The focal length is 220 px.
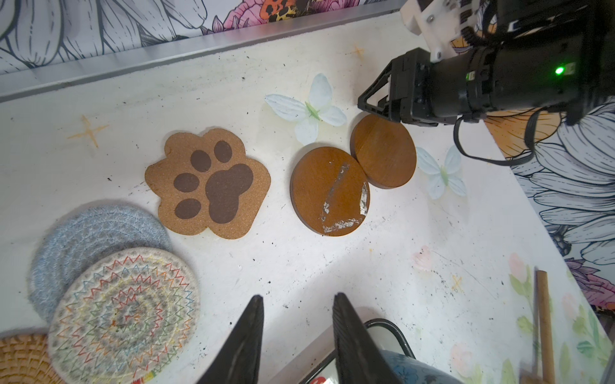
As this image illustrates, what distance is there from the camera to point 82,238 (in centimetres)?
19.7

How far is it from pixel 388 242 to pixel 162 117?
1.043 ft

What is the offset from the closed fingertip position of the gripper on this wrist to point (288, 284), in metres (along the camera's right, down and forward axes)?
(-0.012, 0.055, 0.150)

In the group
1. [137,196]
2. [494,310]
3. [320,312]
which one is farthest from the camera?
[494,310]

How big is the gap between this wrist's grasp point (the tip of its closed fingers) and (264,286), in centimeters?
15.6

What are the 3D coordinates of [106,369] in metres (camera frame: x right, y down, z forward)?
(-0.158, 0.142, 0.177)

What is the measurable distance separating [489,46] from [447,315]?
0.306 meters

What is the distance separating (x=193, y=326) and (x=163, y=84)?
0.812ft

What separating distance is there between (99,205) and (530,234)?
2.110 ft

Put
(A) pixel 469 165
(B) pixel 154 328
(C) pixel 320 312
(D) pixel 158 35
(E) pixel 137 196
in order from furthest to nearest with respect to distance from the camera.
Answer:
(A) pixel 469 165 → (D) pixel 158 35 → (C) pixel 320 312 → (E) pixel 137 196 → (B) pixel 154 328

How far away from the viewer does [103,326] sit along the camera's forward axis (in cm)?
18.2

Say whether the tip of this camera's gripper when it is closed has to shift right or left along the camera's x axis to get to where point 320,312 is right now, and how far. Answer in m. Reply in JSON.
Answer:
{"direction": "right", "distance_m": 0.024}

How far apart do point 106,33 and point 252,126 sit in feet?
0.599

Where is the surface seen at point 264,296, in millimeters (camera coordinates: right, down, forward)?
(-39, 113, 234)

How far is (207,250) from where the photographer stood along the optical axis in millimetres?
228

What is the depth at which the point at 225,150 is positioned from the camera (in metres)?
0.251

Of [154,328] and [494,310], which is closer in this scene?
[154,328]

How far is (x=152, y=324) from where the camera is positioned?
192mm

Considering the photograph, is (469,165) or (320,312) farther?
(469,165)

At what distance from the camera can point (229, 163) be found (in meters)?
0.250

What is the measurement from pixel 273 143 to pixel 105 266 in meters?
0.201

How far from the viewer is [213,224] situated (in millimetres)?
230

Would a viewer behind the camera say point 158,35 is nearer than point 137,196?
No

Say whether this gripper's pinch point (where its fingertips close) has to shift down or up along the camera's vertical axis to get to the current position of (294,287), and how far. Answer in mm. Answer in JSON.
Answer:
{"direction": "down", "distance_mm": 58}

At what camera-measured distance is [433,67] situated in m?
0.231

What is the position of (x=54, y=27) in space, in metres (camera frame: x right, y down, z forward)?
(-0.243, -0.146, 0.213)

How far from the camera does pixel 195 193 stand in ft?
0.761
